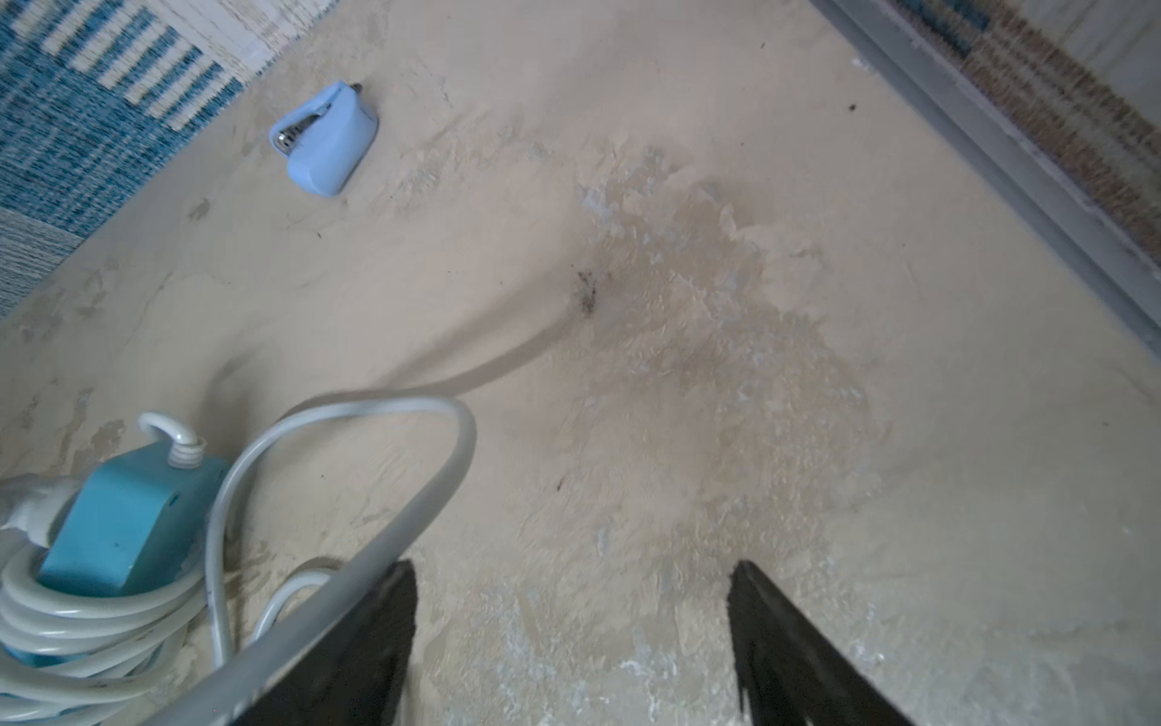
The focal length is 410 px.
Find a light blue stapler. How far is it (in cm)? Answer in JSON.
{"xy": [324, 134], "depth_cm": 23.6}
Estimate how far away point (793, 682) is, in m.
0.071
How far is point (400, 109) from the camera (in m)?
0.254
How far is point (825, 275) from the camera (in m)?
0.159
